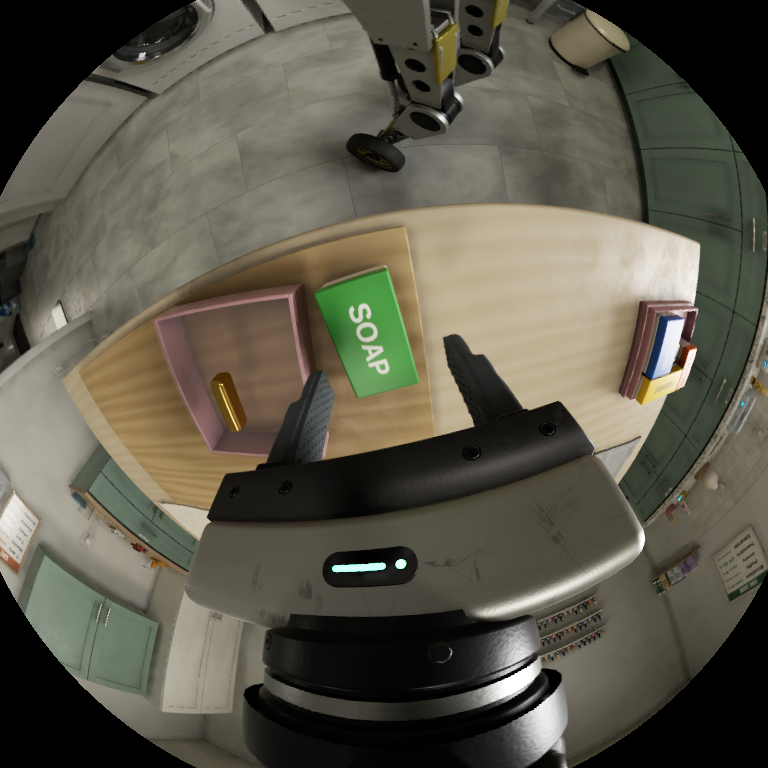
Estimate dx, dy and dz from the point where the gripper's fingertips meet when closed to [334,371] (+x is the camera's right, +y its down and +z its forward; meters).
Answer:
(-0.044, -0.001, 0.068)

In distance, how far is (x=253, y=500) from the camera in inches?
2.46

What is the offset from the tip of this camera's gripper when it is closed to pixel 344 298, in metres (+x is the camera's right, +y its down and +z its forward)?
(-0.025, -0.043, -0.001)

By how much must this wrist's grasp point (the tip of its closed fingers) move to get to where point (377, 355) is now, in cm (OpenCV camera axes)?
(-0.6, -0.9, 2.1)

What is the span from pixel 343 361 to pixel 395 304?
0.174ft

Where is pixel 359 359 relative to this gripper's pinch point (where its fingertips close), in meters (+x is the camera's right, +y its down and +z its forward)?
(-0.018, -0.007, 0.023)

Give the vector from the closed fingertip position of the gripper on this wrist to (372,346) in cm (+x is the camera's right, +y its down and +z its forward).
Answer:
(-0.9, -1.5, 1.8)

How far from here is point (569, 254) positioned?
16.8cm

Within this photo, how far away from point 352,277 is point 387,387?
0.081 m

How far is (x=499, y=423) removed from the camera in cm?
6.2

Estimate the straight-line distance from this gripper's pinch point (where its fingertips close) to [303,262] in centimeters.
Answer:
10.2

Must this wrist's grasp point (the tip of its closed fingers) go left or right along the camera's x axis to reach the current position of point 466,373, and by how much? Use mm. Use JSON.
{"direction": "right", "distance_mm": 34}

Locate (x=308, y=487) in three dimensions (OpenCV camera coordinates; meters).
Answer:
(-0.020, 0.027, 0.062)

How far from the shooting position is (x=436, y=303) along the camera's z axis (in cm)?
19.8

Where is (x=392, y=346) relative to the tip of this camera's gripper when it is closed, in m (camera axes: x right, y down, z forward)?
(0.005, -0.015, 0.018)

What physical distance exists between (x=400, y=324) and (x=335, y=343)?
0.045 meters

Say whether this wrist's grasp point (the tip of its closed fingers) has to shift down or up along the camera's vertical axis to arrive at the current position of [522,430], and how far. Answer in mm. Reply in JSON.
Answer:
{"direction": "down", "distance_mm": 22}

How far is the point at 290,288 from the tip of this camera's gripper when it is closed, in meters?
0.090

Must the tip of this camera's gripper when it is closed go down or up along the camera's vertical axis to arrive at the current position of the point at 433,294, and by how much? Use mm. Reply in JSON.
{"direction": "up", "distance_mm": 61}

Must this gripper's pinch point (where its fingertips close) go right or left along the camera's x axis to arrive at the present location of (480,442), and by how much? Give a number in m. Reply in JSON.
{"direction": "right", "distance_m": 0.023}
